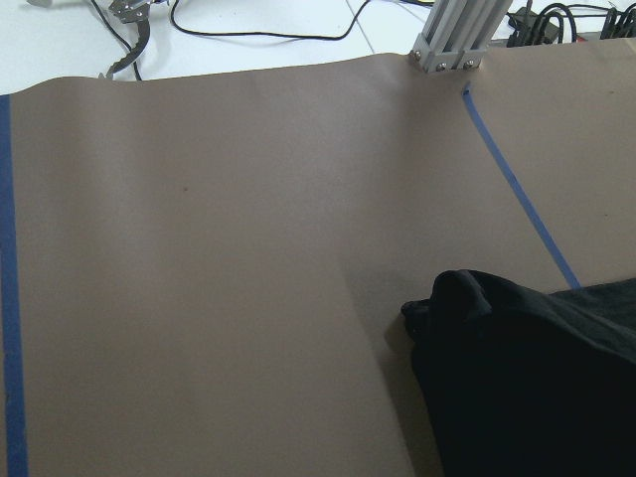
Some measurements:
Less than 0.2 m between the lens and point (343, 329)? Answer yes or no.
no

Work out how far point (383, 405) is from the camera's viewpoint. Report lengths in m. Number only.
0.299

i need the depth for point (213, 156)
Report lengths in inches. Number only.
14.6

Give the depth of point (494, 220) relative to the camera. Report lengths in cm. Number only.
38.9

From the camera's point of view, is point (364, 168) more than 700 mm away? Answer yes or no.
no

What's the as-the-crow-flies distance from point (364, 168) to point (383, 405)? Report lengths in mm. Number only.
191

